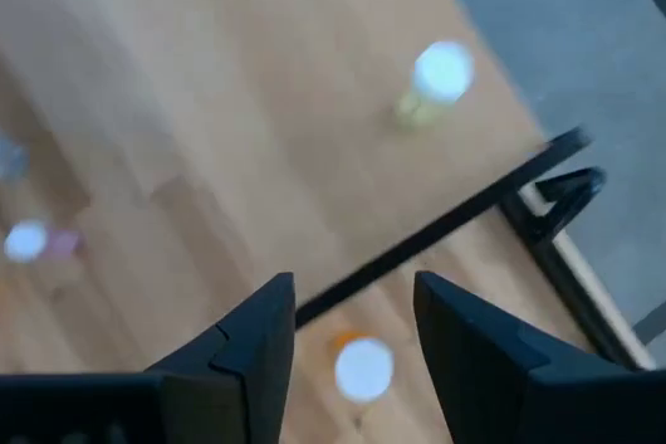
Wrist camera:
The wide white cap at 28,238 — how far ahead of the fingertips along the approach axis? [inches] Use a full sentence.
Along the tool axis, the wide white cap at 28,238 sits beyond the tool tip by 7.6 in.
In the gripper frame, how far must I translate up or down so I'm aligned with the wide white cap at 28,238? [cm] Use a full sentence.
The gripper's vertical error to the wide white cap at 28,238, expressed in its own frame, is 6.8 cm down.
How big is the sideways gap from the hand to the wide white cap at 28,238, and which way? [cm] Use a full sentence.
The arm's lateral step to align the jaws with the wide white cap at 28,238 is 23.9 cm left.
